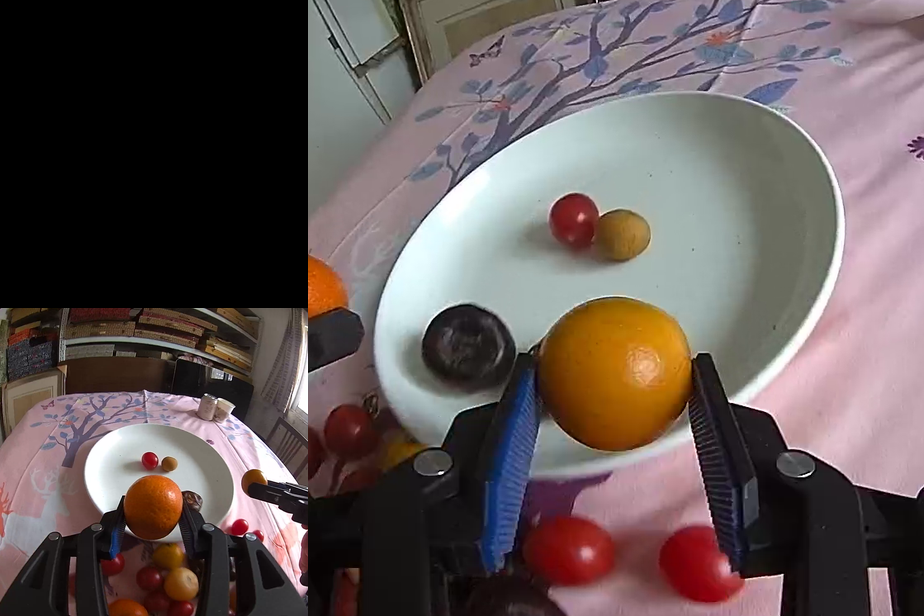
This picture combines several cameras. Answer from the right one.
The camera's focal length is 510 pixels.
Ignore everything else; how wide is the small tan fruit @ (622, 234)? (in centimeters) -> I'd say 2.9 cm.
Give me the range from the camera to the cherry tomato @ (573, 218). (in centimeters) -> It's 28.1 cm away.
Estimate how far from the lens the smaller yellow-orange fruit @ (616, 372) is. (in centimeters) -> It's about 11.4 cm away.
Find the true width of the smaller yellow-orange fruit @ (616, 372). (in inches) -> I'd say 1.5 in.
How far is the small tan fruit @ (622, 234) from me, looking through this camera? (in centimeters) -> The depth is 26.4 cm.
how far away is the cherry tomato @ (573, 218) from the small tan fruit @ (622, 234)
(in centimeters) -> Just about 3.3 cm.
